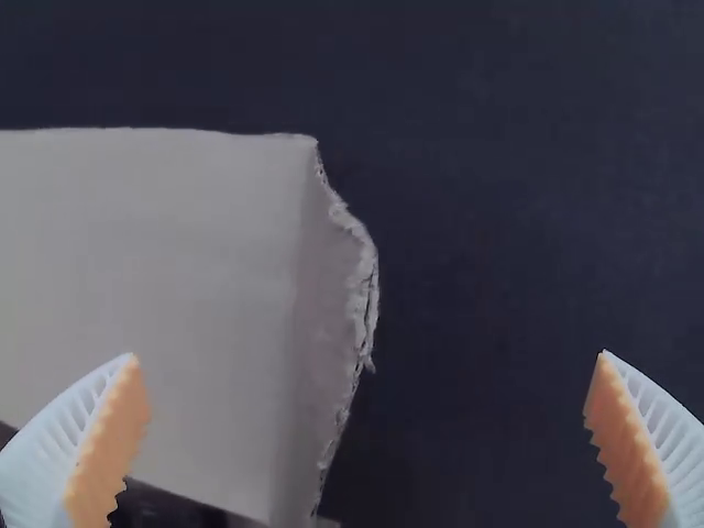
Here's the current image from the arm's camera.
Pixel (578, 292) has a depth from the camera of 299 mm.
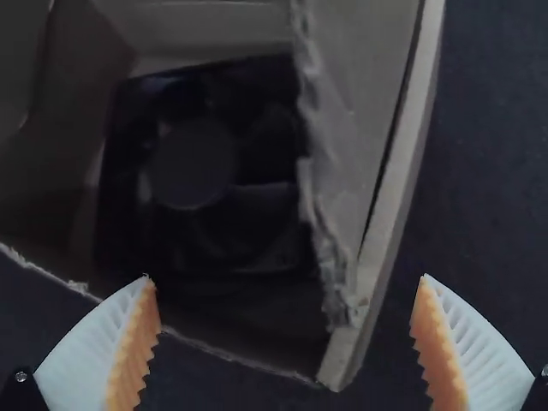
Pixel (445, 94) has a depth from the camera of 212 mm.
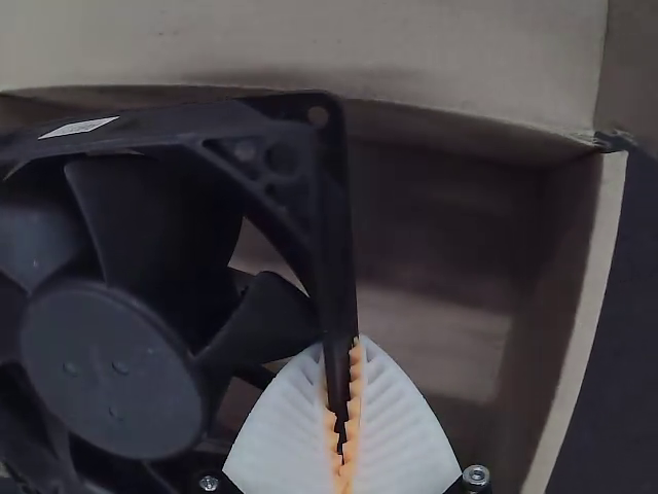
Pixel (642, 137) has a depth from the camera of 178 mm.
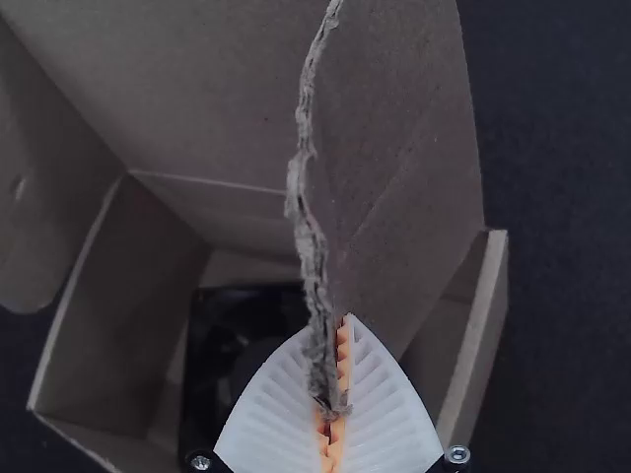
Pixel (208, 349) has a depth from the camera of 259 mm.
